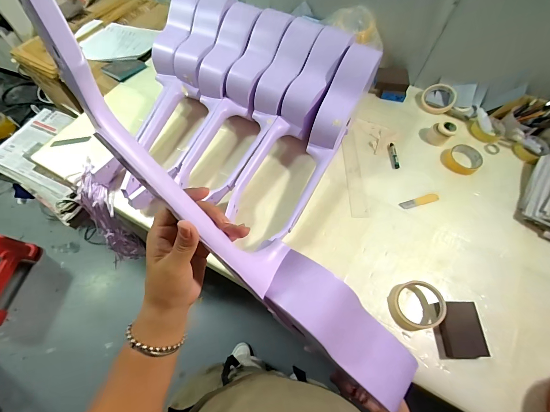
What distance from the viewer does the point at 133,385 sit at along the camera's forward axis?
276 mm

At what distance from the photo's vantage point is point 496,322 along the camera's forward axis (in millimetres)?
533

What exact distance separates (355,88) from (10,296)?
1.649 metres

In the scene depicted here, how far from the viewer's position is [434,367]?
1.655 ft

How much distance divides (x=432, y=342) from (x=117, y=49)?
1.210 m

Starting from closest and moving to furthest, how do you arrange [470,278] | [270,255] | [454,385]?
[270,255]
[454,385]
[470,278]

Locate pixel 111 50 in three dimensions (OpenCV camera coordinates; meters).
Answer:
(-0.549, -0.522, 0.925)

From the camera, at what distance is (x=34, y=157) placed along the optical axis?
2.332 feet

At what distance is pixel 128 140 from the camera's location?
0.210 m

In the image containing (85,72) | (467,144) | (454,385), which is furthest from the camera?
(467,144)

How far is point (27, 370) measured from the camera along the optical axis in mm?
1142

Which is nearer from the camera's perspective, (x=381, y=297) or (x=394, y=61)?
(x=381, y=297)

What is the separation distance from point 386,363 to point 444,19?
32.65 inches

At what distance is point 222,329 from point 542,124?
127.2cm

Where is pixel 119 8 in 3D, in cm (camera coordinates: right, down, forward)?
(-58.1, -73.5, 102.7)

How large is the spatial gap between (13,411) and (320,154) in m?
1.510

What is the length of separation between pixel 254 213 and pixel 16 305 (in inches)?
51.94

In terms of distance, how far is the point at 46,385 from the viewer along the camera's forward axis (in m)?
1.129

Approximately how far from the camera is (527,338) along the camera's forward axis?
20.10 inches

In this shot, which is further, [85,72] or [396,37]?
[396,37]

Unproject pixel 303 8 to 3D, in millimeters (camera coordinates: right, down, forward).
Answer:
(88, -606, 847)

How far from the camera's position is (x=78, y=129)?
742 millimetres
